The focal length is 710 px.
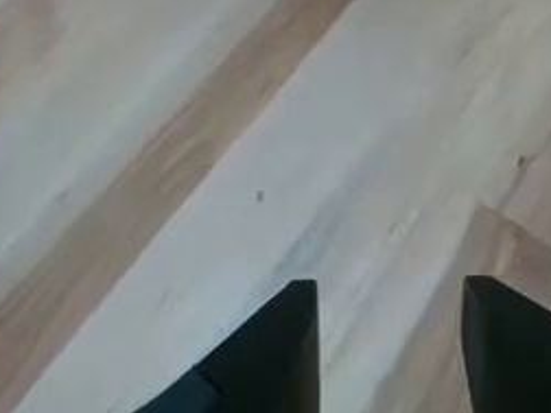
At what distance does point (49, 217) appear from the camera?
280 mm

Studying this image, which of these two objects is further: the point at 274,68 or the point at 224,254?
the point at 274,68

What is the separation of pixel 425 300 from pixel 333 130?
0.249 feet

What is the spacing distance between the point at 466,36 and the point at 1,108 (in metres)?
0.196

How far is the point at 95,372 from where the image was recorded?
0.255 m

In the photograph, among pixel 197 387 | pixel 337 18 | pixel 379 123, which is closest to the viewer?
pixel 197 387

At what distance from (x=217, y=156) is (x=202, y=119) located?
18 millimetres

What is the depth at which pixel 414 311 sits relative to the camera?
24.7cm

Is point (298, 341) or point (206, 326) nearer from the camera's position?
point (298, 341)

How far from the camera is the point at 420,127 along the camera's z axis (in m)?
0.273

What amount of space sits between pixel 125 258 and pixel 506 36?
0.176m

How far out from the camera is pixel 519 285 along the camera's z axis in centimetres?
24.6

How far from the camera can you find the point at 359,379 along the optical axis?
242mm

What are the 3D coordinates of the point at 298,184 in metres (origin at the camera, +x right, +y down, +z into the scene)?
(0.009, -0.008, 0.271)

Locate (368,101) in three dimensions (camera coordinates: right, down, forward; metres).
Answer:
(0.037, -0.042, 0.280)

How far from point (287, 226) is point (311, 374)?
0.577 feet

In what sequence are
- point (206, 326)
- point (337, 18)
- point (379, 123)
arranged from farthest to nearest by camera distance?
point (337, 18) → point (379, 123) → point (206, 326)

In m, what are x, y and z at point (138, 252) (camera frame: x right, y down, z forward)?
(-0.051, 0.017, 0.270)

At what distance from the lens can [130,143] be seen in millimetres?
288

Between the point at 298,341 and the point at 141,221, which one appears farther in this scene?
the point at 141,221

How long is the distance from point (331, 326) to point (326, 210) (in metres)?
0.044

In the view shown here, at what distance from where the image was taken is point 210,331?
255mm

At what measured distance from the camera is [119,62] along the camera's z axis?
0.303 metres
